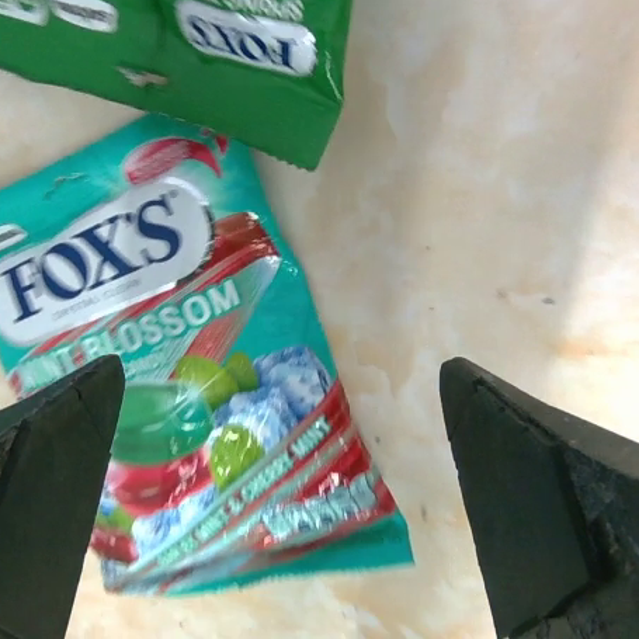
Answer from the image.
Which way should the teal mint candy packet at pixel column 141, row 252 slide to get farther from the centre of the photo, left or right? left
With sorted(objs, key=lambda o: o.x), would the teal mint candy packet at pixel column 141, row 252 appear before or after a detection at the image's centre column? before
